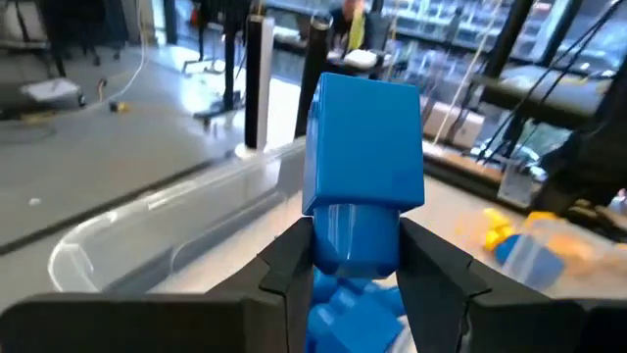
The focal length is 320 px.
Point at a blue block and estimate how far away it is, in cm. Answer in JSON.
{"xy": [364, 179], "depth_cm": 8.9}
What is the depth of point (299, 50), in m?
2.025
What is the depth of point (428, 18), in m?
3.051
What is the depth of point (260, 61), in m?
1.968
